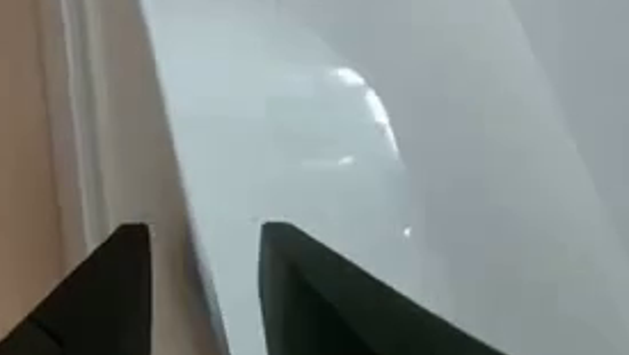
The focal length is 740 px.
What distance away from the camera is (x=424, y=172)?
26.1cm

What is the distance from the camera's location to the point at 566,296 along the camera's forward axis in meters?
0.27

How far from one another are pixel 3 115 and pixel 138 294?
14.4 centimetres

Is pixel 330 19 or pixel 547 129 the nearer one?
pixel 330 19

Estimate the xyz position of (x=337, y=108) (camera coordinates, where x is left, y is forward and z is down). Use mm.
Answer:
(-6, 249, -22)

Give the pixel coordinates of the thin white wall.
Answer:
(179, 188)

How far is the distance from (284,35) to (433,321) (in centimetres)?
17.2

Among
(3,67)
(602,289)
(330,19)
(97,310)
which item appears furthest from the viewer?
(602,289)

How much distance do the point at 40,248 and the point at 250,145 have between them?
7.0 cm

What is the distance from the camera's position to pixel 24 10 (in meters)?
0.21

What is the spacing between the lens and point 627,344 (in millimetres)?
269

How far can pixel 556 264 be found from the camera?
26.8 centimetres

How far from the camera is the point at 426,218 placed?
25.9cm

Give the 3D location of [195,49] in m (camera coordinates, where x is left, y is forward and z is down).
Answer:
(0.036, 0.224, -0.039)

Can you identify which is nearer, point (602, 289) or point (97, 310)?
point (97, 310)

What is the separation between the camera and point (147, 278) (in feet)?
0.31

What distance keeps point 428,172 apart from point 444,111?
0.071ft

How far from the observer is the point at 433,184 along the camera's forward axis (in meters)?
0.26
